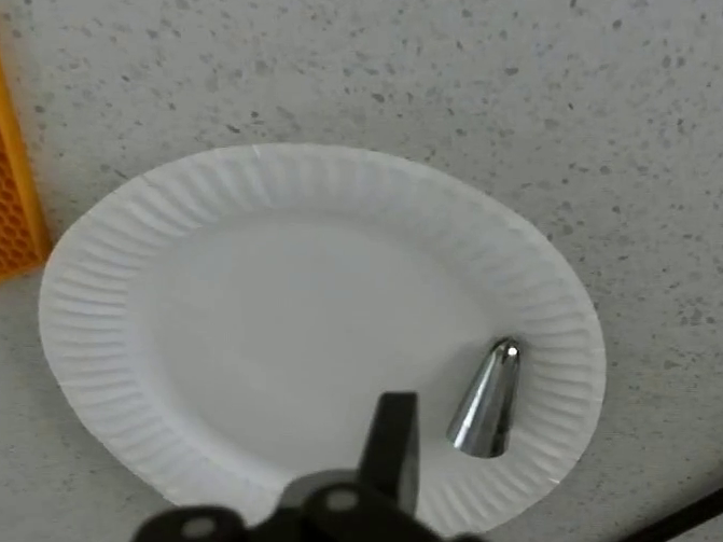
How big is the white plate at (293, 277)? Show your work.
True size ≈ 22.0 cm
Edge pixels: (40, 319), (603, 353)
Size in pixels = √((603 - 40)² + (353 - 319)²) = 564 px
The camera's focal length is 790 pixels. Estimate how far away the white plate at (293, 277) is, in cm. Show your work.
Depth = focal length × true size / size in pixels = 790 × 22.0 / 564 = 30.8 cm
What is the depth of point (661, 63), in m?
0.250
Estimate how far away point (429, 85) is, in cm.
25.6
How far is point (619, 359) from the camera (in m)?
0.330
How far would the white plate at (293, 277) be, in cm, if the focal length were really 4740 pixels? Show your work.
Depth = focal length × true size / size in pixels = 4740 × 22.0 / 564 = 184.9 cm
